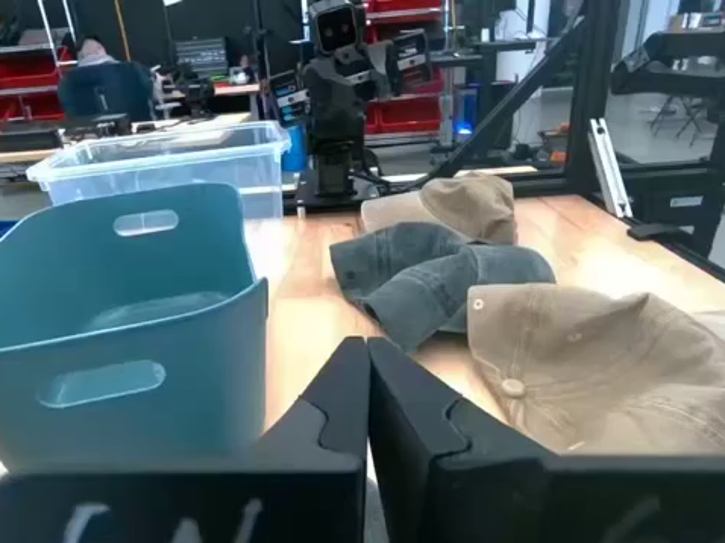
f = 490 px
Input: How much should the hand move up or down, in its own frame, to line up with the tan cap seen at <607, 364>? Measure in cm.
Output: down: 11.1
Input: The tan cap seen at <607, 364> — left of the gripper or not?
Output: Nope.
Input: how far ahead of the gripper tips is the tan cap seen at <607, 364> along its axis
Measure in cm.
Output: 19.1
